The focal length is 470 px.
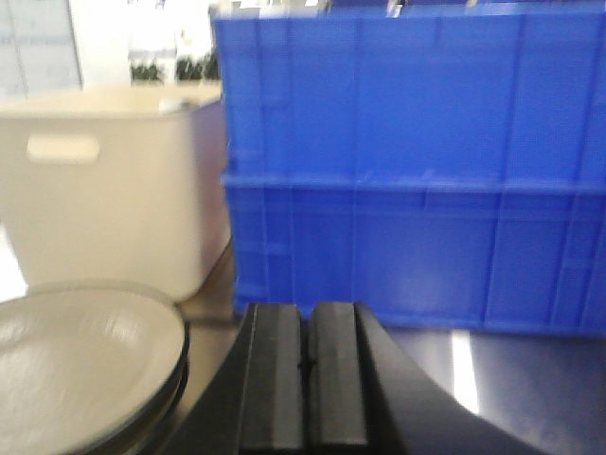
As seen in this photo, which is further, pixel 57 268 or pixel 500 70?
pixel 57 268

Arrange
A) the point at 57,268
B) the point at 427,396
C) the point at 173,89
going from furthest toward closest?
the point at 173,89 > the point at 57,268 > the point at 427,396

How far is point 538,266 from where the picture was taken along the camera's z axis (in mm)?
464

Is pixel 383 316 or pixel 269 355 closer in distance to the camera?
pixel 269 355

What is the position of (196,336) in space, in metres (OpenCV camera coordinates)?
(-0.111, 0.128, 0.493)

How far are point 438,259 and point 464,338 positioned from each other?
0.283ft

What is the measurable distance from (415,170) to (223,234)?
0.999 ft

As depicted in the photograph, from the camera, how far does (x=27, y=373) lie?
0.390 m

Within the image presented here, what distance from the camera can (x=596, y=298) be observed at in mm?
478

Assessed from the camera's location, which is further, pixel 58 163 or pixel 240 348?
pixel 58 163

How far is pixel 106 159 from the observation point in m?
0.485

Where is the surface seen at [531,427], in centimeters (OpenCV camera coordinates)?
(17.8, 16.6, 36.7)

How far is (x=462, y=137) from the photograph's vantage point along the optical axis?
44.2cm

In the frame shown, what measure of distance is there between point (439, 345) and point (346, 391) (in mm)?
418

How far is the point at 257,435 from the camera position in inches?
2.78

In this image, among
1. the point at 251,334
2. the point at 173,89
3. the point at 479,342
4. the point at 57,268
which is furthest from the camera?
the point at 173,89

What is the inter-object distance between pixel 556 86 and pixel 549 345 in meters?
0.253

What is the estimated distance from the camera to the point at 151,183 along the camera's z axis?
495 mm

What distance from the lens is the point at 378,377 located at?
0.081 m

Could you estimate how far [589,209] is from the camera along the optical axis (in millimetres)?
446

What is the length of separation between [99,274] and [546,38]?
513 mm

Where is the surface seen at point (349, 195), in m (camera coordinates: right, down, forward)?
(0.048, -0.018, 0.467)

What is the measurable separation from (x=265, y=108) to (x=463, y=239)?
0.234 meters
